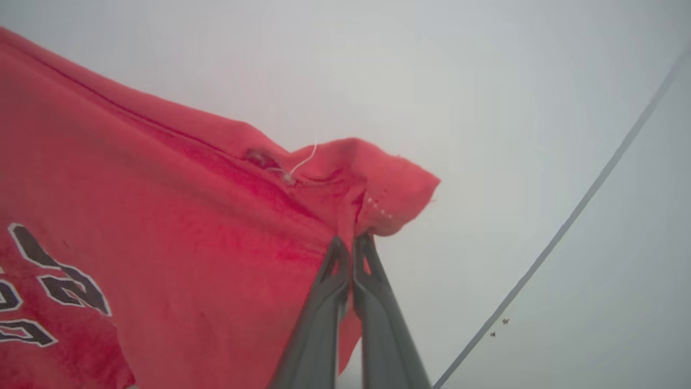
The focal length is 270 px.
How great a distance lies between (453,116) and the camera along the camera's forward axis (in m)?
0.404

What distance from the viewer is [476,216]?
0.425 meters

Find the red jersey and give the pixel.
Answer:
(162,205)

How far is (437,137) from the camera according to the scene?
0.409 metres
